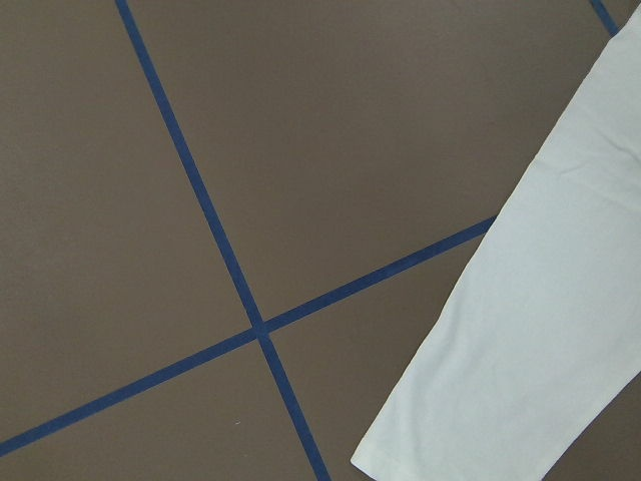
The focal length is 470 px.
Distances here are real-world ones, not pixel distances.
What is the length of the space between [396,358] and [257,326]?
0.379ft

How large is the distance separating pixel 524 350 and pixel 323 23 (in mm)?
333

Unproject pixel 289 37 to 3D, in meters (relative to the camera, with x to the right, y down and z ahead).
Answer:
(-0.028, -0.187, 0.423)

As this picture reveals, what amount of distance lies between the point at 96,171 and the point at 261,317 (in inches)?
7.55

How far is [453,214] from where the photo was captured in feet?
1.298

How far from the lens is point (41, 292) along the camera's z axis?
1.271ft

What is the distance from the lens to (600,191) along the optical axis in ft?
1.302

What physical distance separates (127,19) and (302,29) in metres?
0.162

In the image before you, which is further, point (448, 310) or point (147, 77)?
point (147, 77)

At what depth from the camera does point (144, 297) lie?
15.21 inches

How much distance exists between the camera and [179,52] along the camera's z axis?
42.1 cm

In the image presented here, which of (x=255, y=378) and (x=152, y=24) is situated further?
(x=152, y=24)

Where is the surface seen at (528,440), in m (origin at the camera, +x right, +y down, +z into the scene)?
(0.163, 0.155, 0.366)

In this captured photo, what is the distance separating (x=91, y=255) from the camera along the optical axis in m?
0.392

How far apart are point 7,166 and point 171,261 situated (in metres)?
0.170

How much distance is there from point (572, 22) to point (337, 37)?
0.215 m

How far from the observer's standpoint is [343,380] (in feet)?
1.231

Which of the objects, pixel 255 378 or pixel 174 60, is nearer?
pixel 255 378

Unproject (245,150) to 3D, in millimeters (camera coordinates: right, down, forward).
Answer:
(-65, -81, 406)

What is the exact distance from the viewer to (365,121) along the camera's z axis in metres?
0.409

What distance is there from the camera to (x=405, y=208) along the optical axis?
0.397 m
